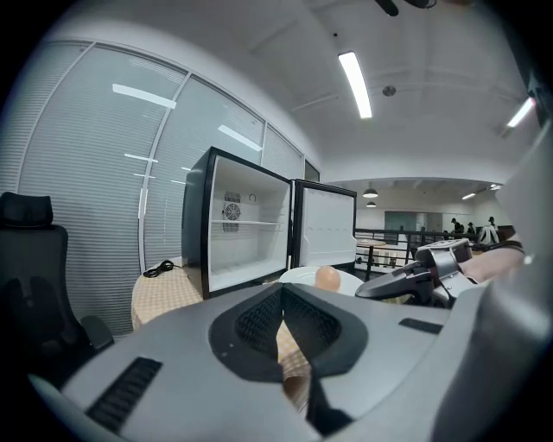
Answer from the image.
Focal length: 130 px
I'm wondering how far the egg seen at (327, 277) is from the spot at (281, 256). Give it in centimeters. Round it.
Approximately 45 cm.
